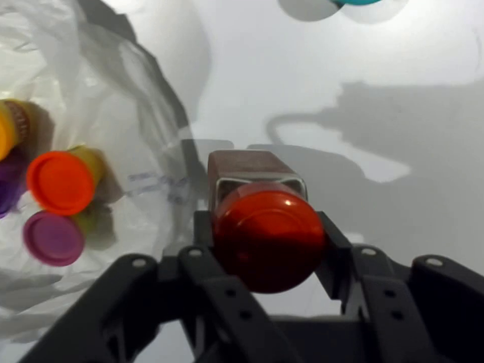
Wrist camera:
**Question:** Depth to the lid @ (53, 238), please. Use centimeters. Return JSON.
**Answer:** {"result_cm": 30.5}

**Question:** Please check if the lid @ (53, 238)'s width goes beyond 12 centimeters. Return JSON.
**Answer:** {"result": false}

